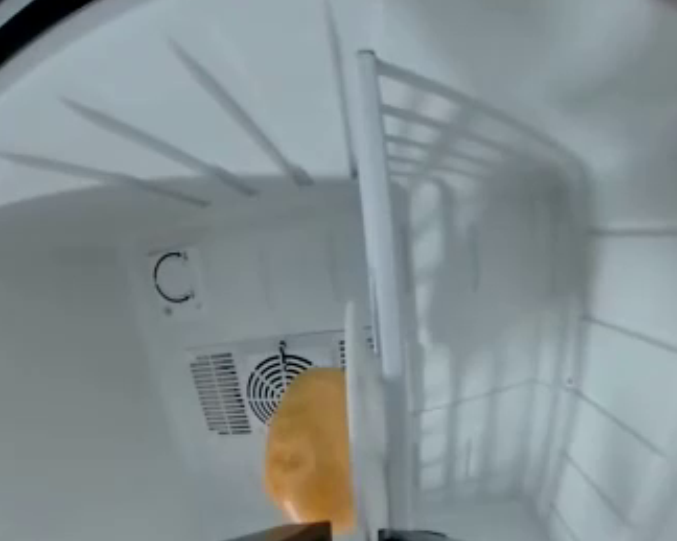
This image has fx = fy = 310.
Input: Which object, the orange seen at 301,435 or the spot at 475,489, has more distance to the camera?
Output: spot at 475,489
Input: Out of the spot at 247,460 and the spot at 168,111, which one is the farther away?
Output: spot at 247,460
Input: how far away is the orange seen at 301,435 from the spot at 427,506
I need it in centimetres. Round it. Just the number.
Output: 25
Input: How much distance separates the camera from the spot at 427,506? I need it in centimetres. Round it. Just the number.
Output: 27
Input: What's the as-the-crow-flies distance from the spot at 475,489 to the spot at 145,372? I need it in centimetres. Round it. Just the number.
Output: 37
Input: Using depth, how far is the spot at 247,460 from the spot at 452,230? I need it in centimetres. Round it. Just the number.
Output: 30
Input: I need the actual distance from the spot at 168,111 to the spot at 235,209, not the on-screen one. I need it in centimetres. Round it. Just the number.
Output: 16
Input: How far off is the spot at 452,230 from whoever took this picture? I need it in centimetres. Round it. Just the number.
Output: 26
